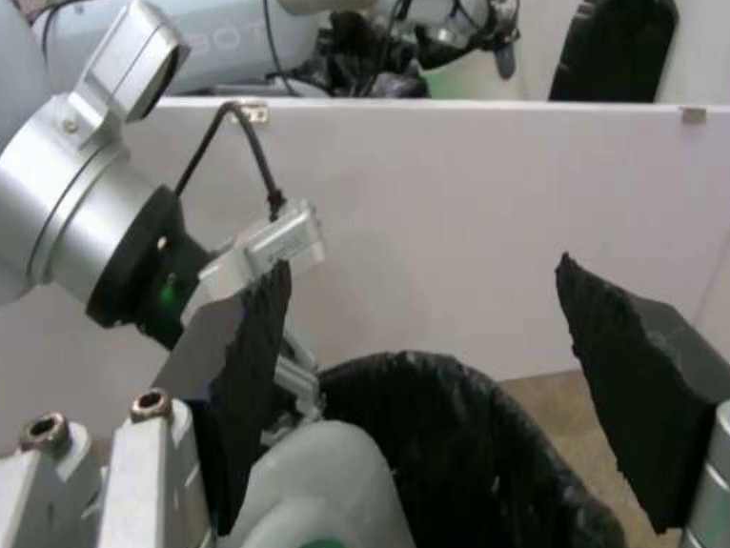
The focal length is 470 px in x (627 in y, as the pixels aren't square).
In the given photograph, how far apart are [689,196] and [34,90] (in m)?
0.91

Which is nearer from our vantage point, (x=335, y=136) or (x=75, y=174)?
(x=75, y=174)

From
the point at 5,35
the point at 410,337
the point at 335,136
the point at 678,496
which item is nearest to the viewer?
the point at 678,496

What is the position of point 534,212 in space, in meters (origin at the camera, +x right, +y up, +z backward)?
(0.268, 0.073, -0.725)

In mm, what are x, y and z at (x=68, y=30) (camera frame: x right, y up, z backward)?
(-505, 310, -820)

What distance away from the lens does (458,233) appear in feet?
2.33

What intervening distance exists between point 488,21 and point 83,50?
0.71m

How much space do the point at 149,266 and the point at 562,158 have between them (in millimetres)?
623

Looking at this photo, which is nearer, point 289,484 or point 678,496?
point 678,496

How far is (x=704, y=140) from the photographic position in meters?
0.74

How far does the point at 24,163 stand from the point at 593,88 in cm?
120.6

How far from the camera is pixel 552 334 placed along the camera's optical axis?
2.735 feet

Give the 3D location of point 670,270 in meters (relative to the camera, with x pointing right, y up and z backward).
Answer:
(0.572, 0.005, -0.838)

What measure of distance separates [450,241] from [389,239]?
0.10 meters

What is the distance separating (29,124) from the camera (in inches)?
9.46

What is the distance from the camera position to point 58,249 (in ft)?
0.81

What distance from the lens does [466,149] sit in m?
0.66

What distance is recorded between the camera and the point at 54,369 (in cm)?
65.0

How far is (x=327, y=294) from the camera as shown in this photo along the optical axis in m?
0.70

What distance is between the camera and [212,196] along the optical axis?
2.017 feet

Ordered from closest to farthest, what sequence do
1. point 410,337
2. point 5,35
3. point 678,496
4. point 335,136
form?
point 678,496 < point 5,35 < point 335,136 < point 410,337

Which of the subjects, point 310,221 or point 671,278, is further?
point 671,278

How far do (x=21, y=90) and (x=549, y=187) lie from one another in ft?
2.17
